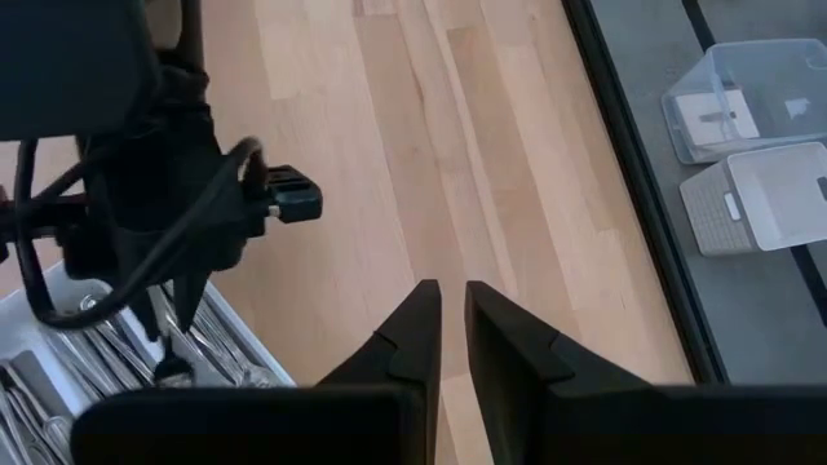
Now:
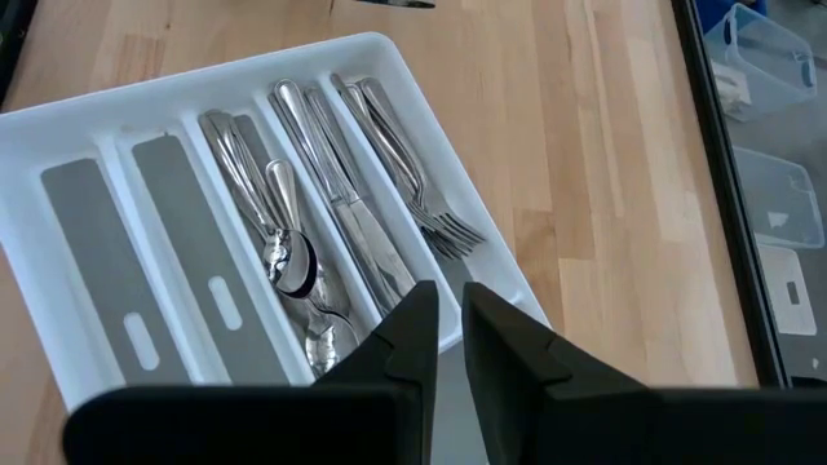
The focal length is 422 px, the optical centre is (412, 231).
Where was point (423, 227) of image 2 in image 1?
hidden
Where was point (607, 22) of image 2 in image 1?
[468, 40]
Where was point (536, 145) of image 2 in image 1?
[393, 245]
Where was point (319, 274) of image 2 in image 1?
out of view
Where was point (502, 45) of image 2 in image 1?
[331, 130]
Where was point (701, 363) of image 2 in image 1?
hidden
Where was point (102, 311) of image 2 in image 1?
out of view
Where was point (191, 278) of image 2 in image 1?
out of view
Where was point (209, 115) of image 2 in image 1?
out of view
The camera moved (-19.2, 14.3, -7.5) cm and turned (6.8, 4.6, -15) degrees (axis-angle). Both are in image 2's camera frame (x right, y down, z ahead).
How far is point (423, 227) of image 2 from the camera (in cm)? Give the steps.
In image 1: hidden, so can't triangulate
Depth ≈ 36.0 cm
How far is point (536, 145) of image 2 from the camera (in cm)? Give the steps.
In image 1: (393, 245)
Lens distortion: small
Corrected for the turn = (393, 245) rotated by (-6.8, -4.6, 15) degrees = (349, 285)
Disparity in x = 349 - 536 = -187 px
Pixels from centre = 349 - 412 = -63 px
Depth = (focal length · move right - pixels from centre · move ahead) / disparity = (422 · (-19.2) - (-63) · (-7.5)) / (-187) = (-8102.4 - 472.5) / (-187) = -8574.9 / (-187) = 45.9 cm
